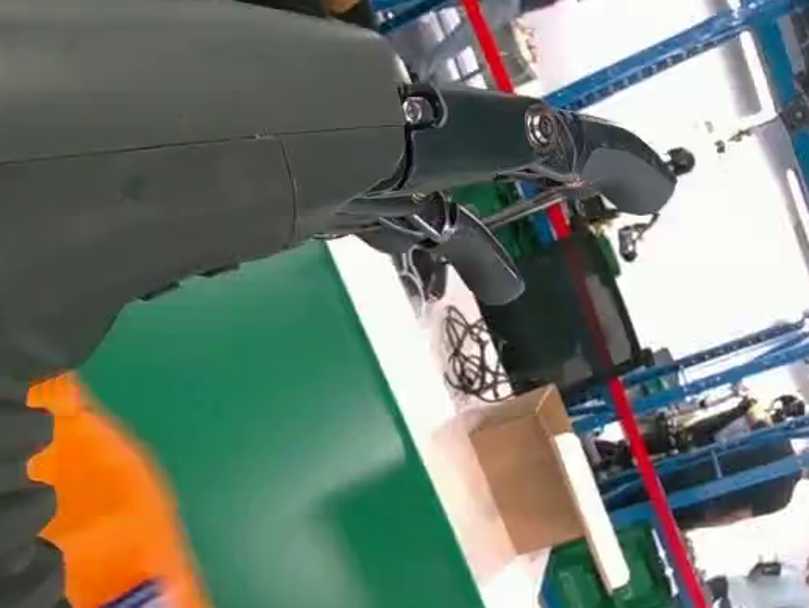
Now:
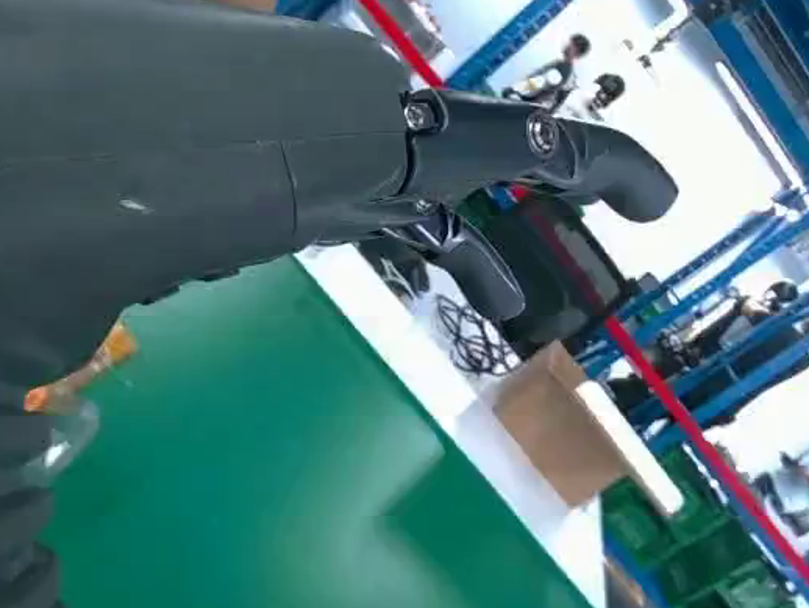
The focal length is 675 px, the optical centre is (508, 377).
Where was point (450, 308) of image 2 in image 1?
[458, 322]
